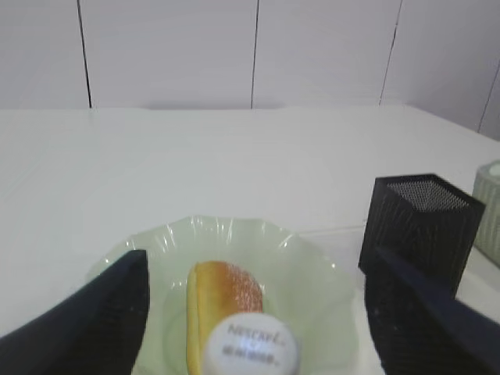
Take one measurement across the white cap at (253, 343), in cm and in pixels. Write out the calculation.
Real span ≈ 2.9 cm
Endpoints: (206, 343), (296, 343)
Apparent span = 296 − 206 = 90 px
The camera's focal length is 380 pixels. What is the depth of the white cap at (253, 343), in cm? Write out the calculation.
Distance = focal length × real span / apparent span = 380 × 2.9 / 90 = 12.2 cm
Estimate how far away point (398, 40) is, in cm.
108.4
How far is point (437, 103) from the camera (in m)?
1.22
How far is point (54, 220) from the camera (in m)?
0.49
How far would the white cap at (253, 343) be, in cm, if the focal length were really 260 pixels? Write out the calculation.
Distance = focal length × real span / apparent span = 260 × 2.9 / 90 = 8.4 cm
